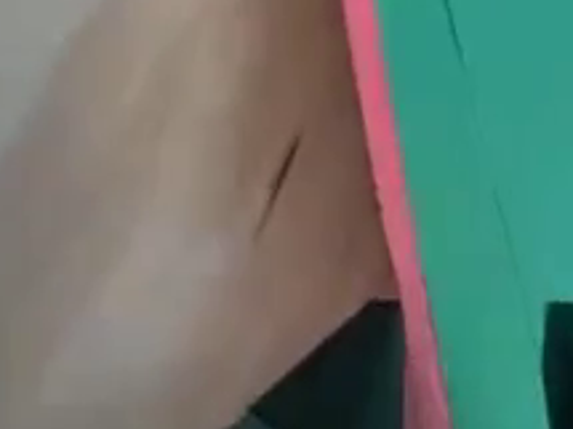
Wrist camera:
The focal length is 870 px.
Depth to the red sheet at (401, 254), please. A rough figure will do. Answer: About 14 cm.
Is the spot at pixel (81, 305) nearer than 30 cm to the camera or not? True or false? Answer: True.
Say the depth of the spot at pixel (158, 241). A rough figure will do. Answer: About 13 cm.
